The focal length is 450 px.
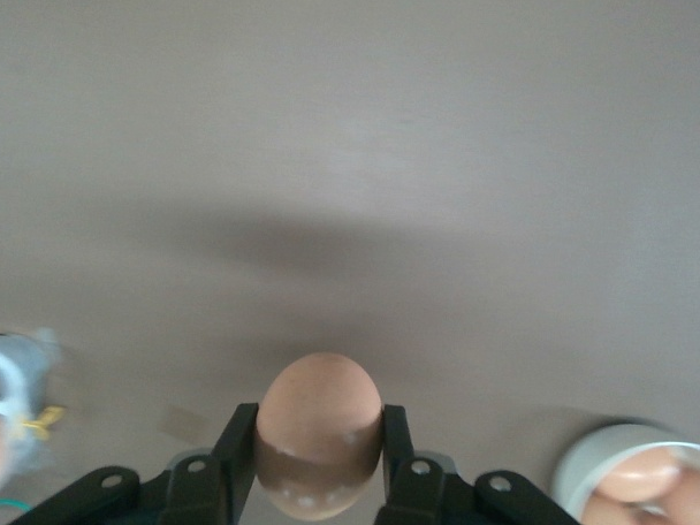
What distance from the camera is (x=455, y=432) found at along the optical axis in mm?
316

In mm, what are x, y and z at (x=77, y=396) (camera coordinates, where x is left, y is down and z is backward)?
(193, 95, -313)

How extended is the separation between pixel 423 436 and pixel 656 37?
0.305 metres

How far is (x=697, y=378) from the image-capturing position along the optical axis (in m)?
0.311

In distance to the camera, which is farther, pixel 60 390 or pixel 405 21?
pixel 60 390

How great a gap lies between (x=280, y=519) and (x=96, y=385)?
0.165m

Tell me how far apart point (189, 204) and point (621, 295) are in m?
0.299

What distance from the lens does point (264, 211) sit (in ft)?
0.968

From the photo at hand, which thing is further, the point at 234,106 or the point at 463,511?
the point at 234,106

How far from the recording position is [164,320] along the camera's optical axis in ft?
1.002

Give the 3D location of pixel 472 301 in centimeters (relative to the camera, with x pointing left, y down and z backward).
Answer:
(-8.4, 2.6, -30.4)

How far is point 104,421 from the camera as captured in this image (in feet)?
1.035

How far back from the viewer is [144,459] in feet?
1.048

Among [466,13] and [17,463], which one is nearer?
[466,13]

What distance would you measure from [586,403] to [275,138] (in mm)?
283

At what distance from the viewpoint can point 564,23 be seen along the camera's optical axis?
0.916 ft

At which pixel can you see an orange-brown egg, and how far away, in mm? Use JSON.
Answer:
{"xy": [320, 434], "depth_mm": 133}

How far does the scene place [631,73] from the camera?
0.929 ft
